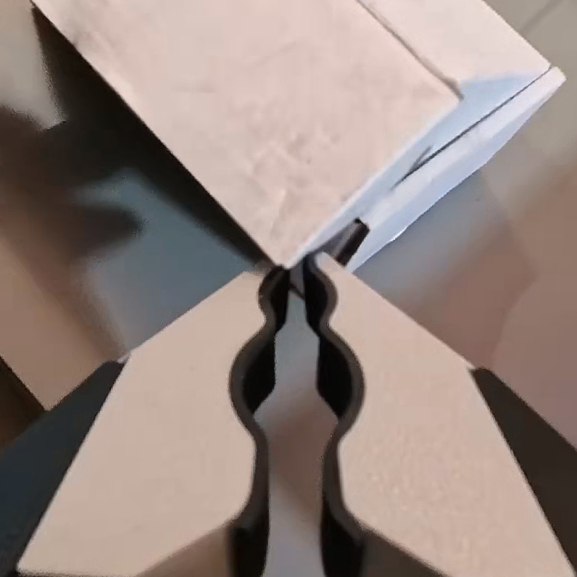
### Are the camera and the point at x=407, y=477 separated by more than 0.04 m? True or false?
True.

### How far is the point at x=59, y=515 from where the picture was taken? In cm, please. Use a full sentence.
Looking through the camera, the point at x=59, y=515 is about 7.0 cm away.

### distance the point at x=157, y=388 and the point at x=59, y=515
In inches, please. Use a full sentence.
distance from the point at x=157, y=388 to the point at x=59, y=515 is roughly 0.9 in

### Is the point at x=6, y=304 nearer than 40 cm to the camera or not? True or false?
True.

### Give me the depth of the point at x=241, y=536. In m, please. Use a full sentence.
Along the camera's viewing axis, the point at x=241, y=536 is 0.069 m out.

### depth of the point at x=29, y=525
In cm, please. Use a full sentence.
From the viewpoint of this photo, the point at x=29, y=525 is 6.9 cm away.

